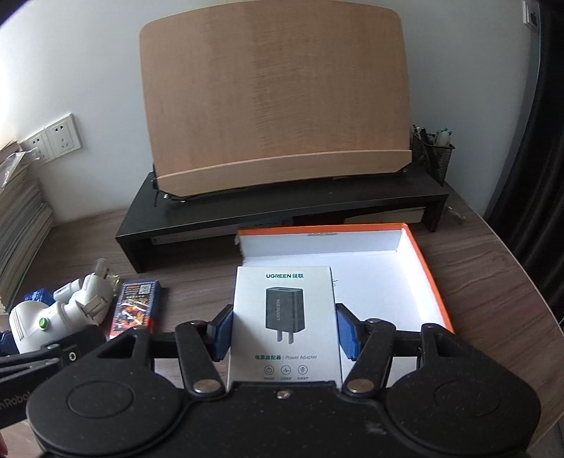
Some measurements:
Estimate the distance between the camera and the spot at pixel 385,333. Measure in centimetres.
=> 8.3 centimetres
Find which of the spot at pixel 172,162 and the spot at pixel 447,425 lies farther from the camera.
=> the spot at pixel 172,162
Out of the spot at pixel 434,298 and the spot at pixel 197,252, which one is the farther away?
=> the spot at pixel 197,252
